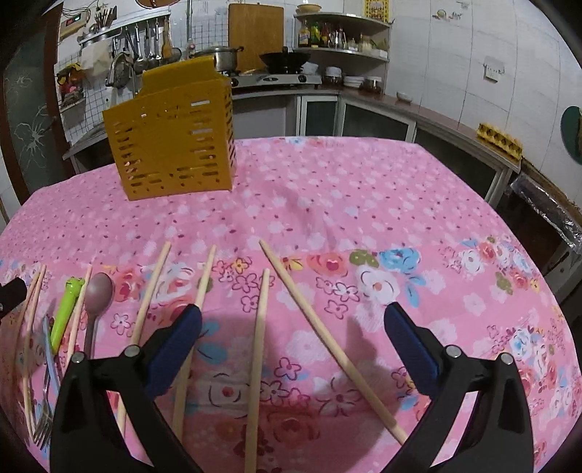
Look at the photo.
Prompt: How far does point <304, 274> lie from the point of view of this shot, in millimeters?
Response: From where the picture was taken, point <304, 274> is about 167 millimeters away.

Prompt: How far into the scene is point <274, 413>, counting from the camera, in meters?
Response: From the lens, point <274, 413> is about 0.095 meters away.

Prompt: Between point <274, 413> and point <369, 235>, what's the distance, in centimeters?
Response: The straight-line distance between point <274, 413> and point <369, 235> is 16.6 centimeters.

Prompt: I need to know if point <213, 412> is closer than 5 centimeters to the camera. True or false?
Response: False

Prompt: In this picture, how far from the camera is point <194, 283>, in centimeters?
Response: Point <194, 283> lies at roughly 15.7 centimeters from the camera.

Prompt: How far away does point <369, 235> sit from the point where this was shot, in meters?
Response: Point <369, 235> has a depth from the camera of 0.200 meters.

